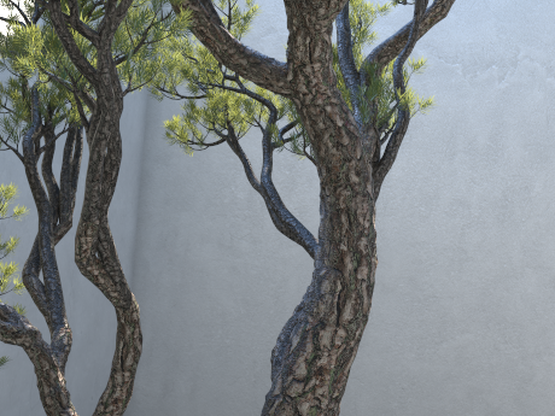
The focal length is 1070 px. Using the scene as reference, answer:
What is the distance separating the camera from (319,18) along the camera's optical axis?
215 centimetres

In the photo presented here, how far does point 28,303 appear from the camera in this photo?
14.8 feet

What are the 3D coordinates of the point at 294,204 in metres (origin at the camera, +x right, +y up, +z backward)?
(0.09, 0.02, -5.28)

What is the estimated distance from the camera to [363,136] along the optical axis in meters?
2.37

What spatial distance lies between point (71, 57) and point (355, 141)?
0.67 metres

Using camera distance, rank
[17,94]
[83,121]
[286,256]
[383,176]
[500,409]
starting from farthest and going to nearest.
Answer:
[286,256] > [500,409] > [17,94] > [383,176] > [83,121]

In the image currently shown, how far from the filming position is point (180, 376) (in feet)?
17.7

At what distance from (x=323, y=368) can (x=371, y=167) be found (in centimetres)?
45

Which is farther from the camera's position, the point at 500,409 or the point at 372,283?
the point at 500,409

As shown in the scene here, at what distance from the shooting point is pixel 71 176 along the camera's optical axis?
2.83m

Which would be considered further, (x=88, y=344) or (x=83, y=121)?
(x=88, y=344)

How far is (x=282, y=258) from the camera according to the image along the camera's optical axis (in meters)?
5.28

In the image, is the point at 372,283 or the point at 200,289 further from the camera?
the point at 200,289

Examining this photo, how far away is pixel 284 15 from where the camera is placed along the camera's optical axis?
17.5 feet

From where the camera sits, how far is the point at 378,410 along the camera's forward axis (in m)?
5.11

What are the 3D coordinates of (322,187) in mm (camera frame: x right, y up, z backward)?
(98, 44, -2290)

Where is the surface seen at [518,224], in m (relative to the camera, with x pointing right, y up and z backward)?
(1.13, -0.08, -4.97)

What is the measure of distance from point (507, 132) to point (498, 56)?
14.5 inches

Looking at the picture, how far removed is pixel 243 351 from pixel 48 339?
1.03 metres

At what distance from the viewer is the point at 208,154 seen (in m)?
5.42

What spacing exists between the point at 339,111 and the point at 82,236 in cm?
62

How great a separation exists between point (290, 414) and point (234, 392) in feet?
10.6

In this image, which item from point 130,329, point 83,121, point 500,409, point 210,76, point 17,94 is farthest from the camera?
point 500,409
